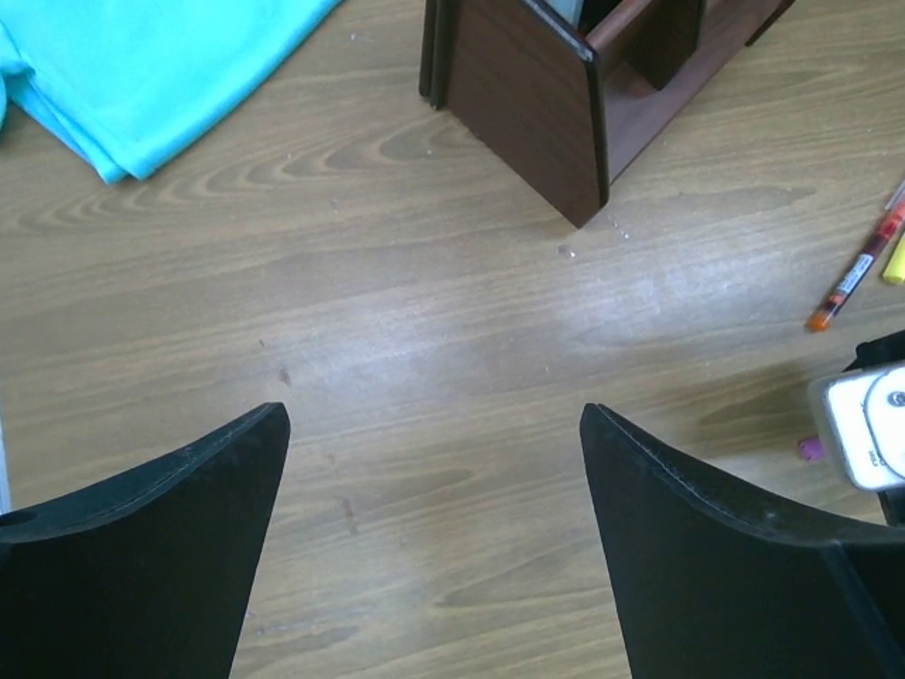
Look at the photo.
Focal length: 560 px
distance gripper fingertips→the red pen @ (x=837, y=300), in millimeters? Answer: 328
